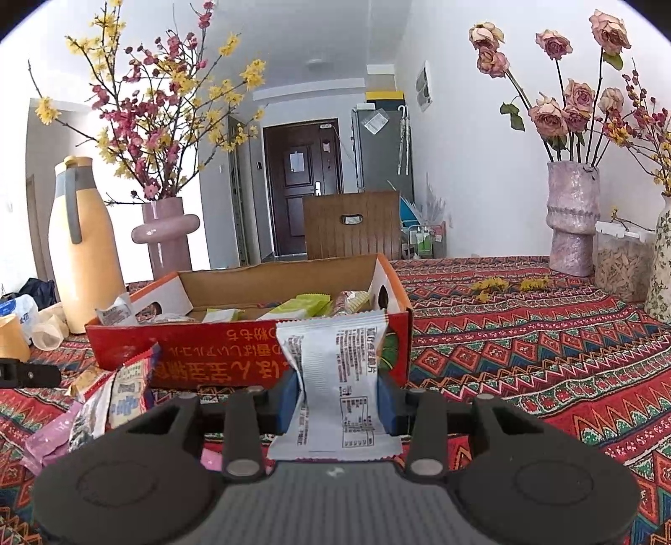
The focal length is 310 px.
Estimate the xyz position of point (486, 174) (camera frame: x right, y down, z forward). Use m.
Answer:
(0.681, -0.583, 1.213)

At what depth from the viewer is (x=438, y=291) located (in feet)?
1.574

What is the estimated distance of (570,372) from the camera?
0.746 feet

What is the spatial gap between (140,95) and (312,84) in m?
4.177

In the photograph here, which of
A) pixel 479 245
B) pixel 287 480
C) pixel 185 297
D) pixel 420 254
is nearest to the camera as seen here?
pixel 287 480

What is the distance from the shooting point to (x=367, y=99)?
2723 millimetres

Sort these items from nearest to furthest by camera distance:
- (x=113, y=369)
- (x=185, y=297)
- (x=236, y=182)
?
(x=113, y=369), (x=185, y=297), (x=236, y=182)

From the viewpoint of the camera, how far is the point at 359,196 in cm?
120.3

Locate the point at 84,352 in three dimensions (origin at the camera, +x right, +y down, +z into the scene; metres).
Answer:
(-0.369, 0.073, 0.341)

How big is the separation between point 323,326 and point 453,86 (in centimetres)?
183.5

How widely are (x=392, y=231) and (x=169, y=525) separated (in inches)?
48.10

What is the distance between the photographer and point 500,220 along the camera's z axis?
1147mm

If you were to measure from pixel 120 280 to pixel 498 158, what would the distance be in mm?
1338

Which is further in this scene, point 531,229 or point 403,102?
point 403,102

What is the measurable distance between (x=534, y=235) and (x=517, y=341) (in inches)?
31.40

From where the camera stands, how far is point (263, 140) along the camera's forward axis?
4.213 m

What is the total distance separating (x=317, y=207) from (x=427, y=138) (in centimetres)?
147.7

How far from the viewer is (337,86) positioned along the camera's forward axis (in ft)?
11.692

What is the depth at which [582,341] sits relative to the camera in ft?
0.910

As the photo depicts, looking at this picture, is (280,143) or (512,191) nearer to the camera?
(512,191)

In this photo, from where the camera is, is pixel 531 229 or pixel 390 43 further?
pixel 390 43

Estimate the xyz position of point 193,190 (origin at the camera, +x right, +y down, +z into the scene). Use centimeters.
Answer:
(-133.8, -104.8, 257.8)

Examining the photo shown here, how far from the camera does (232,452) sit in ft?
0.198
